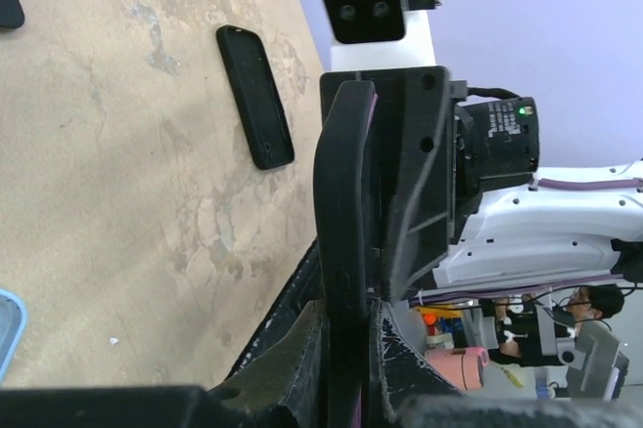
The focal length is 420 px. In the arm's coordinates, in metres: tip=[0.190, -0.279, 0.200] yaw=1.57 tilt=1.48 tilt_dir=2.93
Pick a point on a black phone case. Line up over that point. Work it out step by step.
Black phone case: pixel (245, 61)
Spot straight below the gripper: (11, 358)
Gap right in the image ≈ 0.093 m
Gap up in the image ≈ 0.338 m
Image right, in the arm's axes = (cos(yaw), sin(yaw)) = (cos(1.57), sin(1.57)) = (0.001, 1.000)
Image up, in the arm's axes = (-sin(yaw), cos(yaw)) = (-1.000, 0.001)
Move = gap right * image right + gap up * image up = 0.093 * (0.001, 1.000) + 0.338 * (-1.000, 0.001) = (-0.338, 0.093) m
New position = tip + move = (0.190, -0.279) + (-0.338, 0.093) = (-0.148, -0.186) m
Length of the move = sqrt((-0.338)^2 + 0.093^2) = 0.351 m
Already lined up (within 0.02 m)? 0.351 >= 0.02, so no
